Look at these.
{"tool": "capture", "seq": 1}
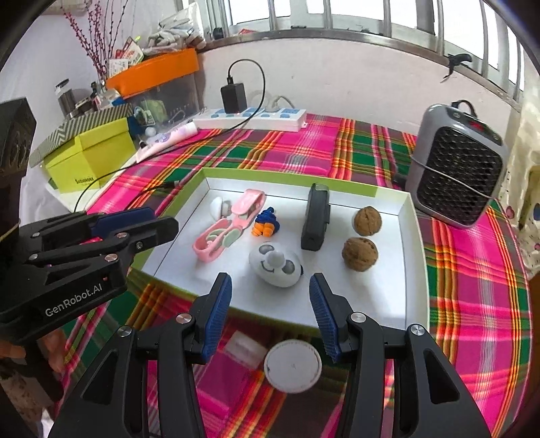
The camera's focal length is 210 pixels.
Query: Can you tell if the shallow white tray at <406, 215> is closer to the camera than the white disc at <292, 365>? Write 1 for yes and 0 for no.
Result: 0
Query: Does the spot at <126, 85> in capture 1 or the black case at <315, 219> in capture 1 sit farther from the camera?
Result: The spot at <126, 85> in capture 1.
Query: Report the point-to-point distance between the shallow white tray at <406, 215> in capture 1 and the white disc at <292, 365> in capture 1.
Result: 17.4 cm.
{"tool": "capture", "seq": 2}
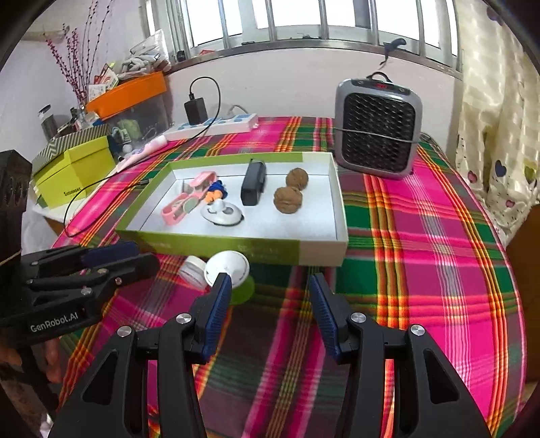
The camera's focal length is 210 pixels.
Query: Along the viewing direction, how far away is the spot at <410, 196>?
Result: 22.5 cm.
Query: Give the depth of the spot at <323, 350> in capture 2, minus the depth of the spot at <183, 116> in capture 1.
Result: -37.9 cm.
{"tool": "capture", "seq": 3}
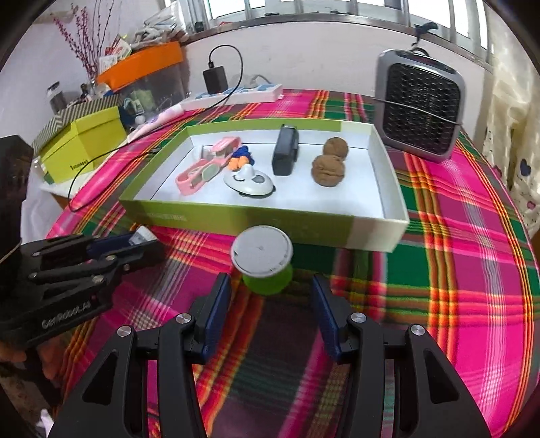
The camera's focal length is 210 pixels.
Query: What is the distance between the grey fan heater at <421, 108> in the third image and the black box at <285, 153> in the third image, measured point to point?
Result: 17.1 cm.
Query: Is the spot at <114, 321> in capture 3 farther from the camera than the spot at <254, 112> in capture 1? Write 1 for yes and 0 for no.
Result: 0
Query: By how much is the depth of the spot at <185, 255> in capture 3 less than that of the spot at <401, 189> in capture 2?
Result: 7.8 cm.
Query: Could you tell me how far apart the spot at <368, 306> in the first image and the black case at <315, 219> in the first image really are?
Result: 8.8 cm.
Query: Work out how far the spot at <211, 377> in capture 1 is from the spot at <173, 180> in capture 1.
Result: 27.4 cm.
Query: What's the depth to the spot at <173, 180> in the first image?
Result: 29.4 cm.
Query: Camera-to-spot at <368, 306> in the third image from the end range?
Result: 14.7 cm.
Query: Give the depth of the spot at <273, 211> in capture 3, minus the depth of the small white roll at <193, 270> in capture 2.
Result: -3.1 cm.
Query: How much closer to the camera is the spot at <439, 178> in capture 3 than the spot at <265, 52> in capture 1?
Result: 21.8 cm.
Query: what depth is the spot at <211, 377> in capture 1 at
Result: 12.2 cm.
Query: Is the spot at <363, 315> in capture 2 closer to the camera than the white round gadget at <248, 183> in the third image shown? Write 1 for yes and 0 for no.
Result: 1
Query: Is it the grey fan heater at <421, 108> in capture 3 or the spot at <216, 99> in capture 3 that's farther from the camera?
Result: The spot at <216, 99> in capture 3.
